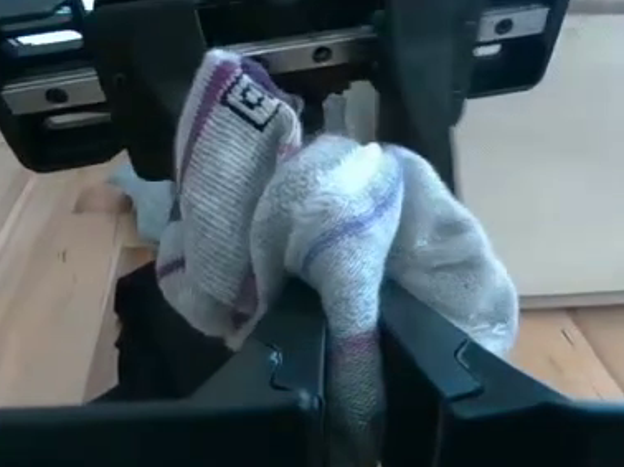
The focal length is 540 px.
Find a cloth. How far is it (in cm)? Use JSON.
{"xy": [334, 210], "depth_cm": 9.1}
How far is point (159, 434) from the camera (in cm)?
3.5
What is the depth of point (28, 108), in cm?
15.8
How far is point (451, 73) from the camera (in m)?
0.140
